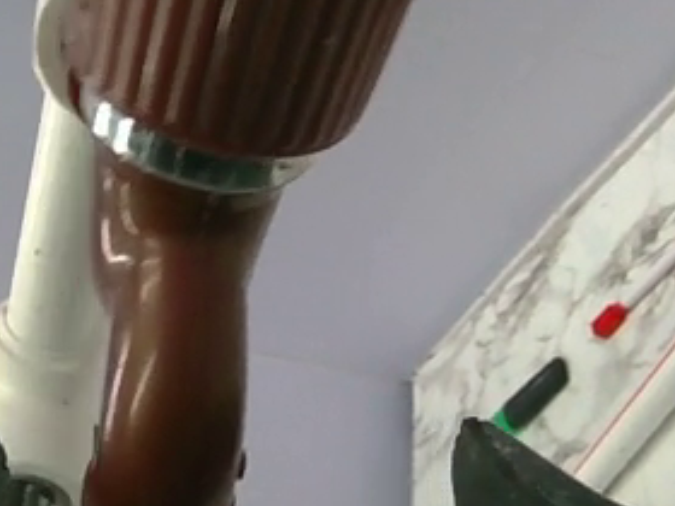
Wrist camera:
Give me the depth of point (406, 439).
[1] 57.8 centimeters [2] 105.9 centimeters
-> [2] 105.9 centimeters
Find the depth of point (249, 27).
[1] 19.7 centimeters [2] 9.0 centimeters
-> [2] 9.0 centimeters
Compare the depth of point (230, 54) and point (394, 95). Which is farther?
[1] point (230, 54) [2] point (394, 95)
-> [2] point (394, 95)
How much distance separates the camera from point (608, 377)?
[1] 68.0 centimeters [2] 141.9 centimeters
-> [1] 68.0 centimeters
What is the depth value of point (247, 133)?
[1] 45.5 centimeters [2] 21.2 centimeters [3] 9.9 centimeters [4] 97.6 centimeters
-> [3] 9.9 centimeters
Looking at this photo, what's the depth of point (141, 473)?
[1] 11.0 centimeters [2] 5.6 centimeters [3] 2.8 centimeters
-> [1] 11.0 centimeters
